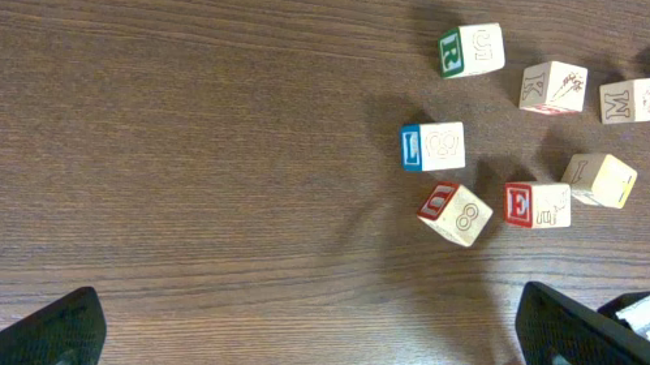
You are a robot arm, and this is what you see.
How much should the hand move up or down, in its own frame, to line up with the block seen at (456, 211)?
down by 7.9 cm
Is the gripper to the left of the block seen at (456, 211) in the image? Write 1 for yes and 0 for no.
1
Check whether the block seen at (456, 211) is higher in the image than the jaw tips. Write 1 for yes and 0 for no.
1
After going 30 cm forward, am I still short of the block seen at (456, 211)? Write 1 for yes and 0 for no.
0
